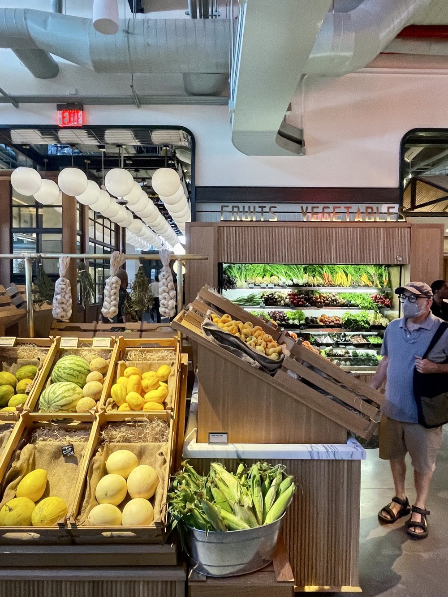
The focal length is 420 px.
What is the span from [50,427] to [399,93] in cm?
577

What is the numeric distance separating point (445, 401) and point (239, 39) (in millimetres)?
2944

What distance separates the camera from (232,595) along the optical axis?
1.82 metres

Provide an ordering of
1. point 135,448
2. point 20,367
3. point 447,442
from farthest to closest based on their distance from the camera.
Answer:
point 447,442 > point 20,367 > point 135,448

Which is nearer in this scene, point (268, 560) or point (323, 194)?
point (268, 560)

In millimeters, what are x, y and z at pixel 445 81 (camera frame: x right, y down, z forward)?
(2934, -2883, 5574)

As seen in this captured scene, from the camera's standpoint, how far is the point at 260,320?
9.94ft

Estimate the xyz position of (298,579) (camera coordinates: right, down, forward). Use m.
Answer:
(0.42, 1.60, 2.39)

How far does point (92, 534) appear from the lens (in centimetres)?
188

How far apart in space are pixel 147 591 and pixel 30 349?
5.71 ft

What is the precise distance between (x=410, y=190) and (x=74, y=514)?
7843 millimetres

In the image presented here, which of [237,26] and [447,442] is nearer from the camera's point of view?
[237,26]

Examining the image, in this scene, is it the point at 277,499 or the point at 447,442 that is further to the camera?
the point at 447,442

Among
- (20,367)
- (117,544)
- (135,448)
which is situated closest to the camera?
(117,544)

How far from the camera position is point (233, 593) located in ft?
5.98

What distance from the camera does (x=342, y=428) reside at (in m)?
2.42

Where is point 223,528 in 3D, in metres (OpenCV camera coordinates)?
(0.00, 0.99, 1.81)

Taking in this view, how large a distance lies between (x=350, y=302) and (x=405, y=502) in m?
2.73

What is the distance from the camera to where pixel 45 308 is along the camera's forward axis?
181 inches

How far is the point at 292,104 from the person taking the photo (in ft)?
18.4

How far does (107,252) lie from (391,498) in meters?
10.4

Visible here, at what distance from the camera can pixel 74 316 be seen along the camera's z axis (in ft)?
24.6

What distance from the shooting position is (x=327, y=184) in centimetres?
565
